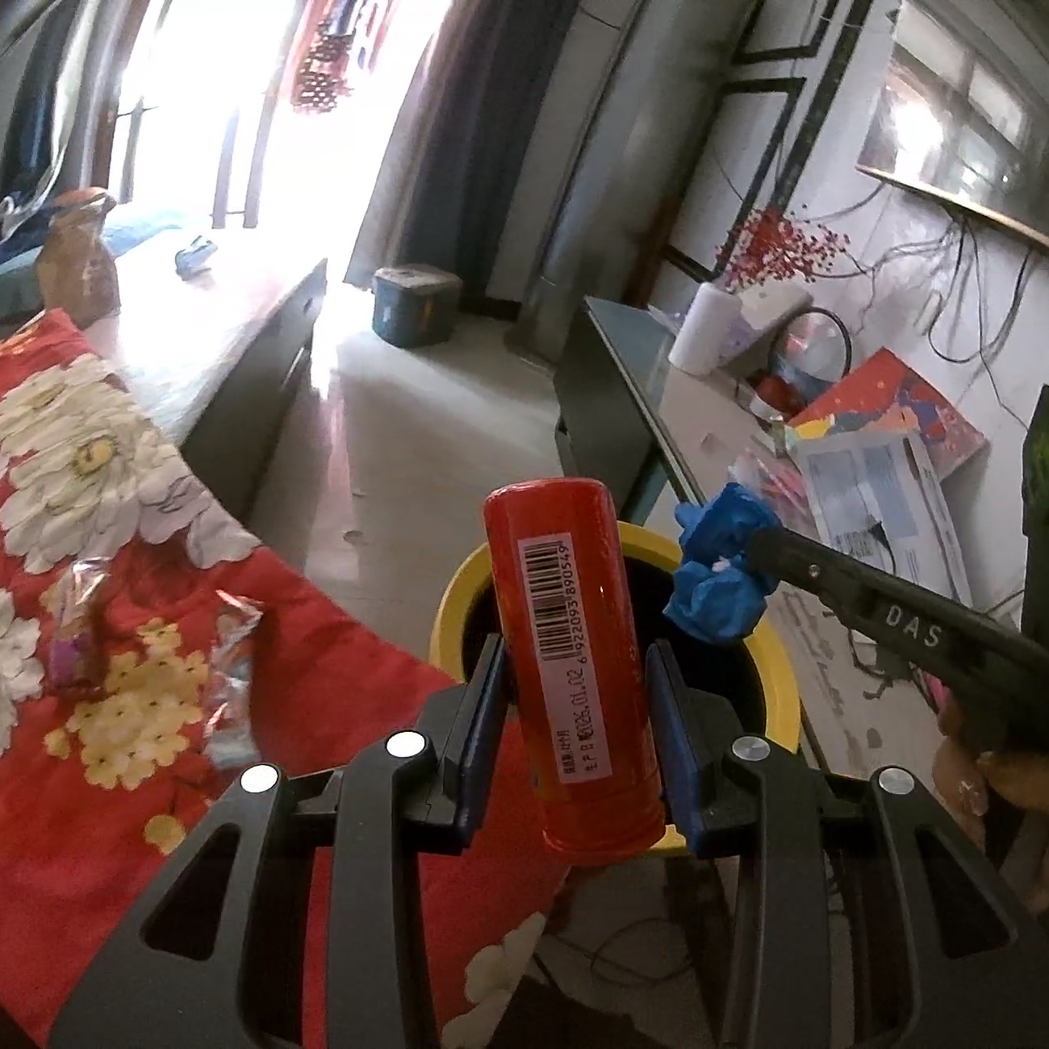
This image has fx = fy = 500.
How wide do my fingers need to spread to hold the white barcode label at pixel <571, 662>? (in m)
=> 0.012 m
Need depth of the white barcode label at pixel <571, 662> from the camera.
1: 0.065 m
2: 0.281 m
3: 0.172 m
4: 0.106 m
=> 4
